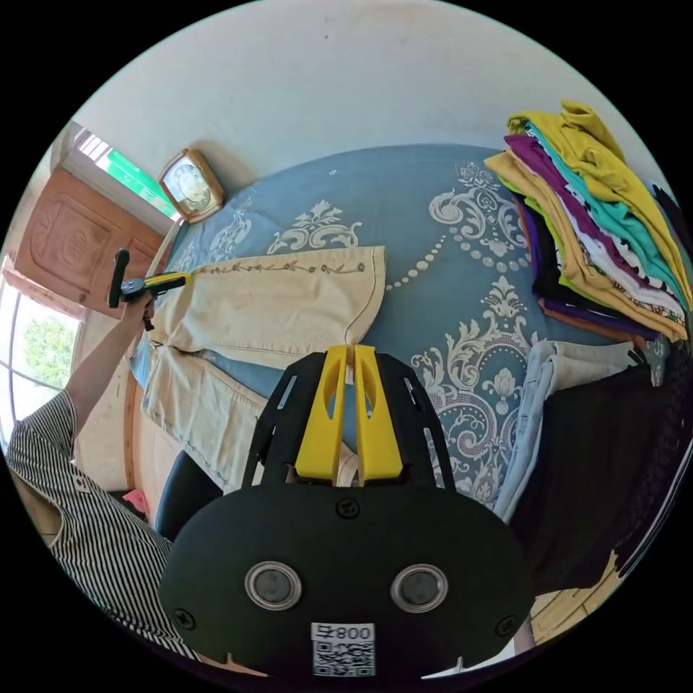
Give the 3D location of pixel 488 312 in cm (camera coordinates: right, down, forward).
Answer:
(22.7, -6.6, 28.1)

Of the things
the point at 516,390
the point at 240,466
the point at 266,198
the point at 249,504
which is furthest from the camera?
the point at 266,198

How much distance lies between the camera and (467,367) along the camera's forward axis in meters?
0.277

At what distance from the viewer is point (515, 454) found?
0.687 ft

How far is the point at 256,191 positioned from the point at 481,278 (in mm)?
905

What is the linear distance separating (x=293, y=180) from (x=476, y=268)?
0.696 m

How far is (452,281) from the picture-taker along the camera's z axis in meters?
0.313

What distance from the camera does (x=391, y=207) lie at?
39.4cm

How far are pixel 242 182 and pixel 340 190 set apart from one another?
67.2 cm

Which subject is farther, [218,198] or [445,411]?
[218,198]

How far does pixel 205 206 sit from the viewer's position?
769 millimetres

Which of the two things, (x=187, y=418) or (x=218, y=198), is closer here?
(x=187, y=418)

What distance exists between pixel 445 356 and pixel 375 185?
1.549 ft

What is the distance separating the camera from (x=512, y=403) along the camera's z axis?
24.1 cm

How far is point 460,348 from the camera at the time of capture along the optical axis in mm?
287

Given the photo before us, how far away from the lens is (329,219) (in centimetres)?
45.0

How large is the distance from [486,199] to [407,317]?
14.15 inches

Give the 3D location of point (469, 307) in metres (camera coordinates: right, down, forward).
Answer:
(0.198, -0.075, 0.294)

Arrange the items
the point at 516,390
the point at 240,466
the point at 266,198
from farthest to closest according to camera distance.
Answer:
the point at 266,198 → the point at 240,466 → the point at 516,390

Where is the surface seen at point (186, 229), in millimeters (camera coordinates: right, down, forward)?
(-993, -761, 866)

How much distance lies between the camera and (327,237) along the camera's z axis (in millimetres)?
436

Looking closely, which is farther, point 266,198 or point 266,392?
point 266,198

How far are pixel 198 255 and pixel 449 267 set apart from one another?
97.8 centimetres
